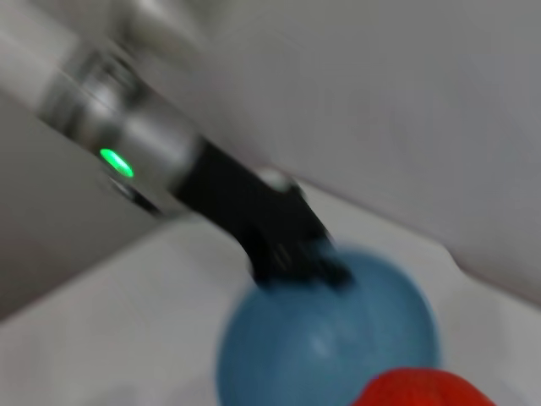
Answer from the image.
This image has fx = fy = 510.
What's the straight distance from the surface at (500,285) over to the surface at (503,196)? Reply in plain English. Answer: The direct distance between the surface at (500,285) and the surface at (503,196) works out to 12.0 centimeters.
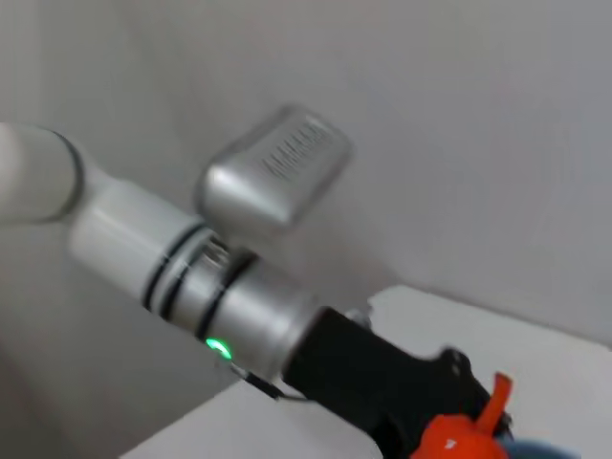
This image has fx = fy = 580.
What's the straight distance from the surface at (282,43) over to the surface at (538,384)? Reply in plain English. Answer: The direct distance between the surface at (282,43) and the surface at (538,384) works out to 50.6 centimeters.
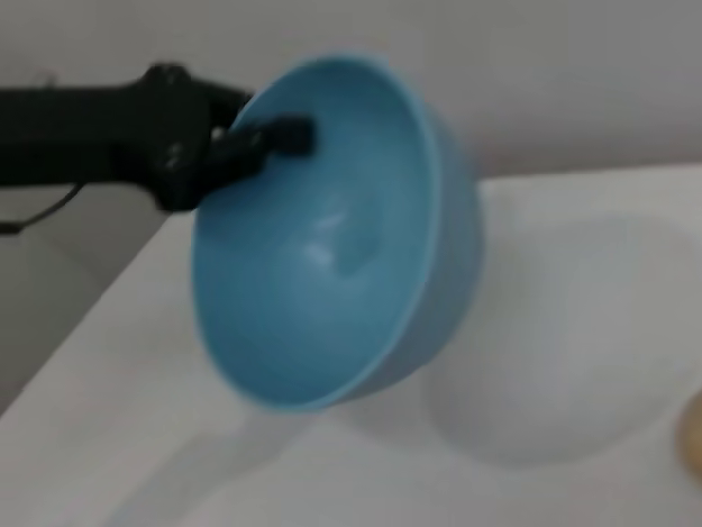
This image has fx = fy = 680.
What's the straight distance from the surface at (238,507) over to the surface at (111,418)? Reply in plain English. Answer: The direct distance between the surface at (238,507) and the surface at (111,418) works out to 20.4 centimeters.
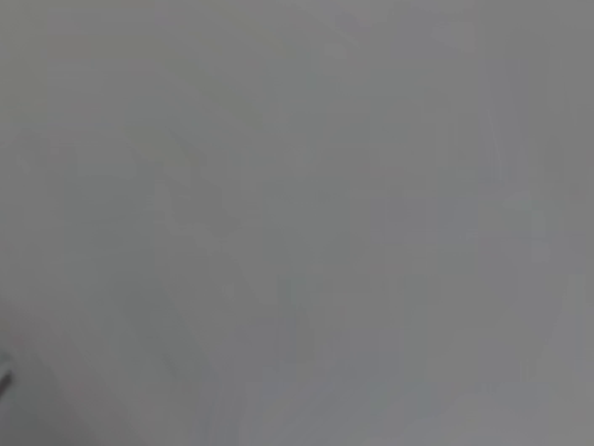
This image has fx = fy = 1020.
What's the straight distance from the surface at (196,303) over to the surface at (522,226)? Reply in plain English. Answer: The direct distance between the surface at (196,303) and the surface at (522,226) works out to 28.2 centimeters.
